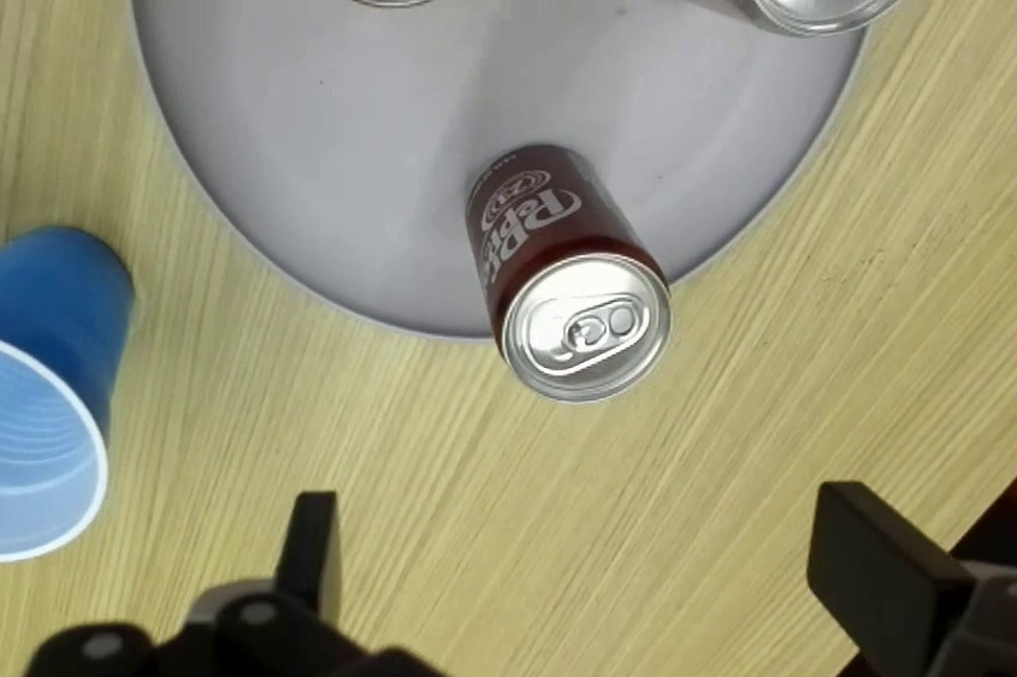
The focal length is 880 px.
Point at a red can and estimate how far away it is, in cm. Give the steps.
Location: (577, 296)
Opposite edges: (492, 321), (630, 227)
Size in pixels = √((630 − 492)² + (321 − 227)²) = 167 px
Actual size ≈ 5.3 cm
Distance = focal length × actual size ÷ size in pixels = 880 × 5.3 ÷ 167 = 27.9 cm
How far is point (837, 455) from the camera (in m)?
0.442
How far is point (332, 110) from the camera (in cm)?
33.6
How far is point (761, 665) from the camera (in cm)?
52.5
